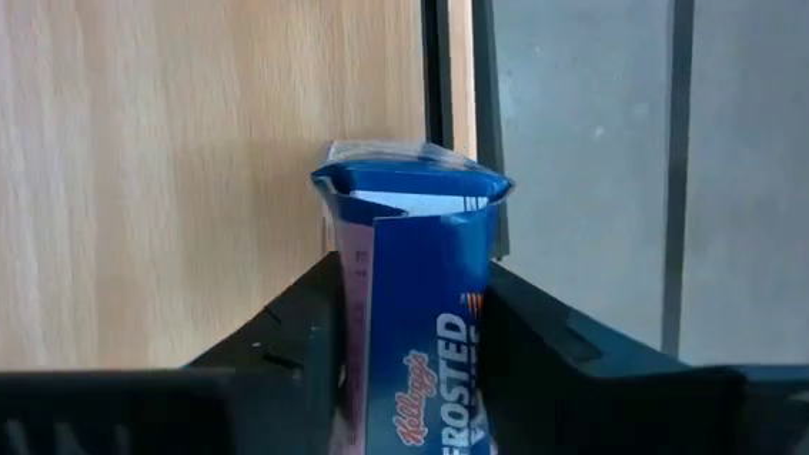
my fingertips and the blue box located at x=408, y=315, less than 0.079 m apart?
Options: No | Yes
Yes
